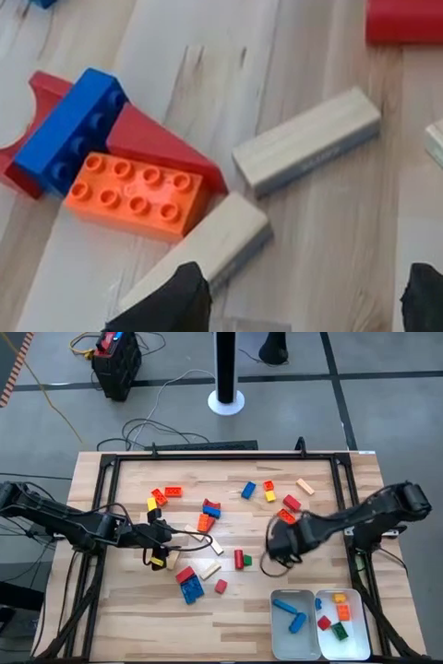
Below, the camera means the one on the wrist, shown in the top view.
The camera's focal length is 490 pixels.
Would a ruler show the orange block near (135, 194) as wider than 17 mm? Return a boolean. true
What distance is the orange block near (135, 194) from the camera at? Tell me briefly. I'd say 236 mm.
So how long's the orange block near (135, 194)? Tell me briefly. It comes to about 66 mm.
